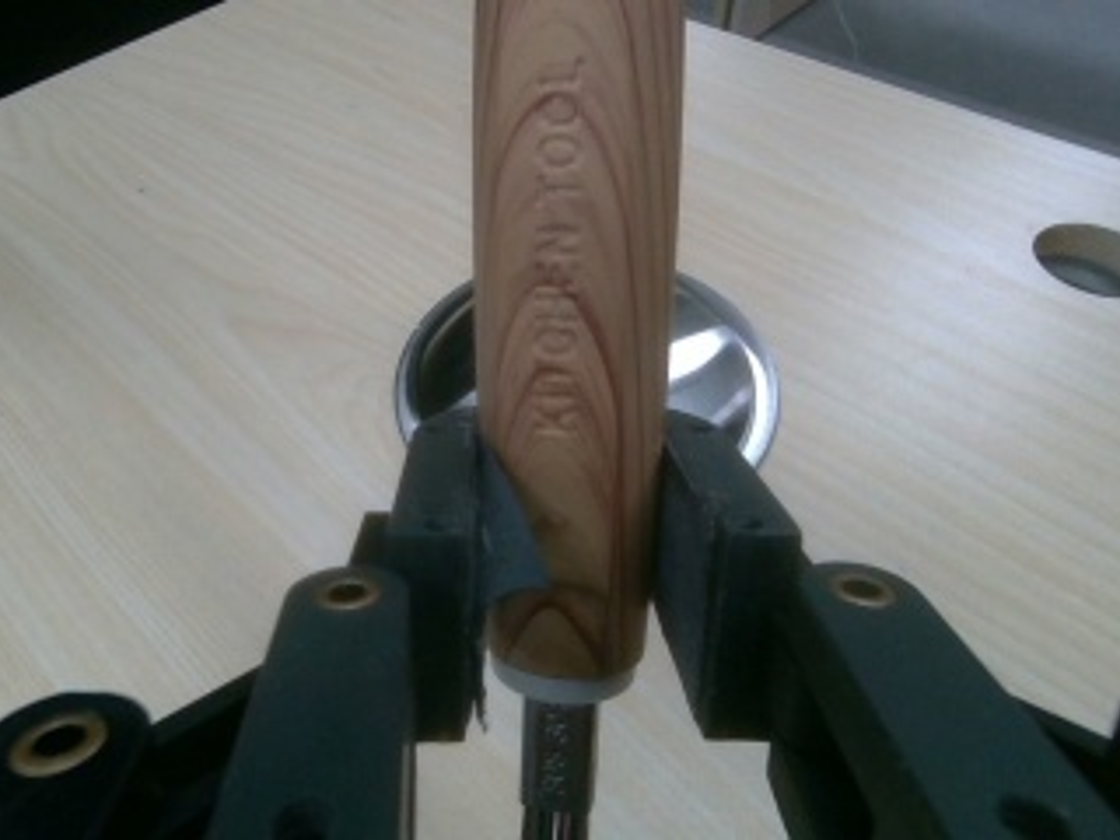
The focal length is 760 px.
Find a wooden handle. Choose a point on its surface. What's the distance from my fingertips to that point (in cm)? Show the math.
Where the fingertips would meet: pixel (552, 464), depth ≈ 11.2 cm
Wooden handle: pixel (575, 299), depth ≈ 8.1 cm
Ahead = object depth - fingertip depth = 8.1 - 11.2 = -3.1 cm
Right of the fingertips ≈ 0.0 cm
Down from the fingertips ≈ -1.9 cm
Straight-line distance = √(ahead² + right² + down²) = √((-3.1)² + 0.0² + (-1.9)²) = 3.6 cm
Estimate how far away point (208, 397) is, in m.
0.308
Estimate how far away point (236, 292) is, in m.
0.346
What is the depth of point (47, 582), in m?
0.260
